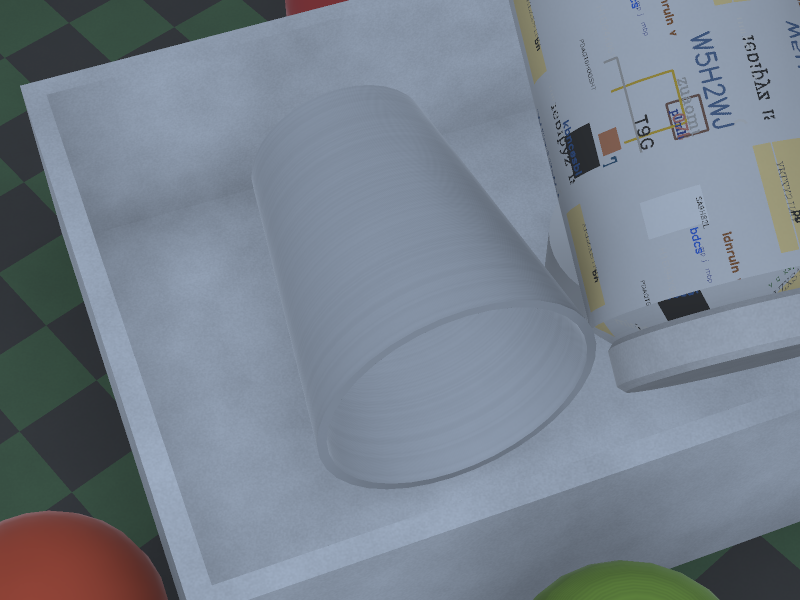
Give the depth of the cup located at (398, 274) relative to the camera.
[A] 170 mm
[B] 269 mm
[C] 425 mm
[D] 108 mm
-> C
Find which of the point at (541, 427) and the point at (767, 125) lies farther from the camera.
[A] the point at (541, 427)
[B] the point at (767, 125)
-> A
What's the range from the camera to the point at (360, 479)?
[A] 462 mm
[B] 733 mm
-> A
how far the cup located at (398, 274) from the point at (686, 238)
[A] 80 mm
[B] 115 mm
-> A
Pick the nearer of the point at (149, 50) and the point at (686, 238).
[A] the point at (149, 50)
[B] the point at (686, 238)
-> B
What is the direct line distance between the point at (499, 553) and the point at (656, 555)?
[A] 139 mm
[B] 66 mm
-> B
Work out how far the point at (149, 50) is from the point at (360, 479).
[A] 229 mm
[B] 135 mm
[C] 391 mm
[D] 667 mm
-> A
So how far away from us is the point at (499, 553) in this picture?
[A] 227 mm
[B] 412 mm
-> B
